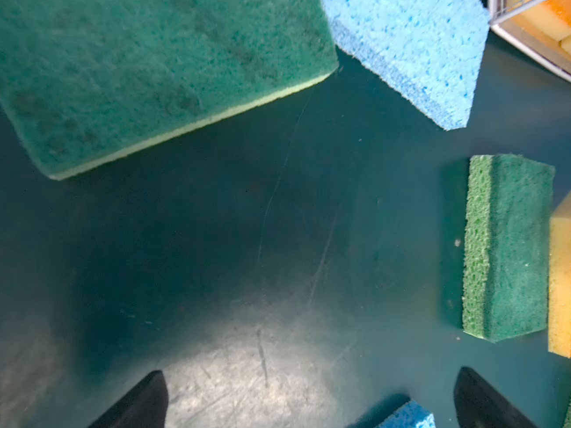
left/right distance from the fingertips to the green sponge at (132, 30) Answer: I'd say 5.5 centimetres left.
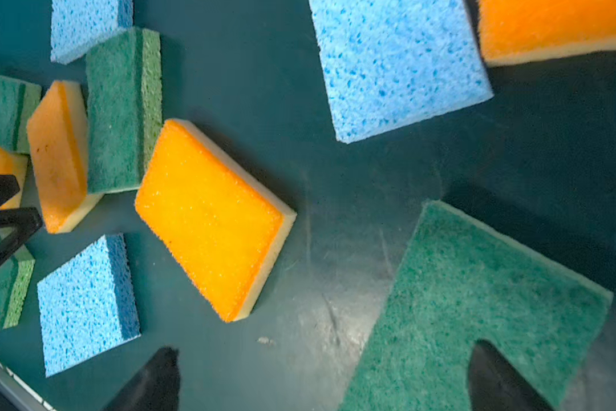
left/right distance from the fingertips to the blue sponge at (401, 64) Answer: I'd say 4.1 centimetres right.
